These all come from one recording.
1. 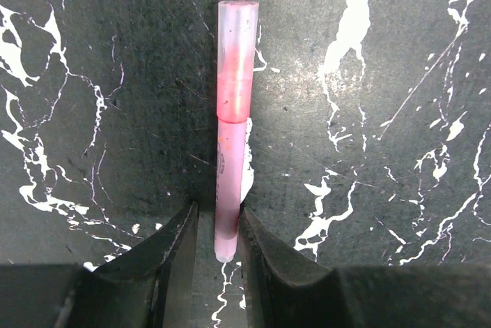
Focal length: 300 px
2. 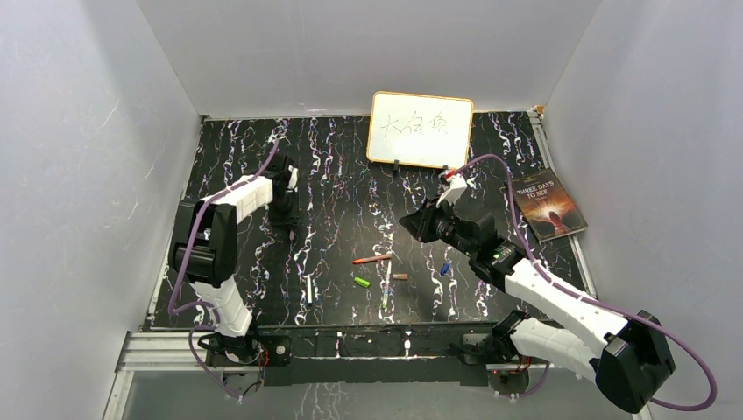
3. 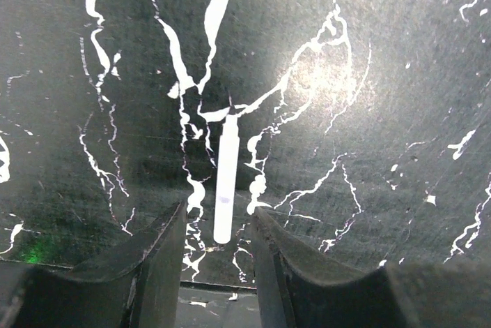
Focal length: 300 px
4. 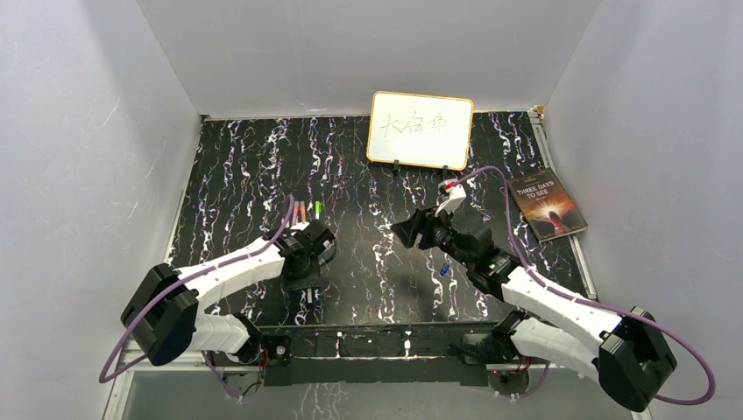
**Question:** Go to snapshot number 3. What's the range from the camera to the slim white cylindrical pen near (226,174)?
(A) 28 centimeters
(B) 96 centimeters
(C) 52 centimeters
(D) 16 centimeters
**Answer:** (D) 16 centimeters

